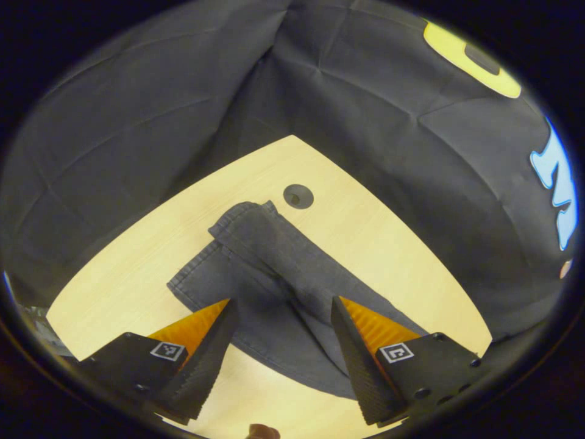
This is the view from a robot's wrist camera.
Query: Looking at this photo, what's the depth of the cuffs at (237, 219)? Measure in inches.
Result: about 12.5 inches
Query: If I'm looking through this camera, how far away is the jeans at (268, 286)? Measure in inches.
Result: about 11.2 inches
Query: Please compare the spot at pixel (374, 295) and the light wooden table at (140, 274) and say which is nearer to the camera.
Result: the light wooden table at (140, 274)
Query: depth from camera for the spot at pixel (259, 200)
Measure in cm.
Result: about 37.5 centimetres
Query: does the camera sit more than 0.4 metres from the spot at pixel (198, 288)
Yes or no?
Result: no
